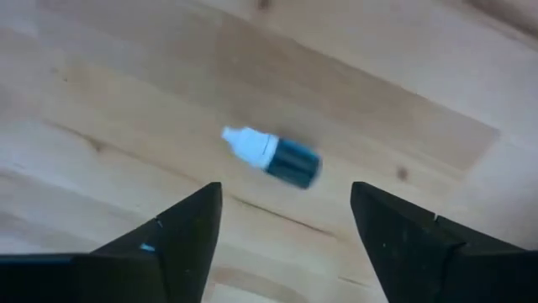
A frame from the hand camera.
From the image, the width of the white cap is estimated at 1.7 centimetres.
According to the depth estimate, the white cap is 13.7 centimetres from the camera.
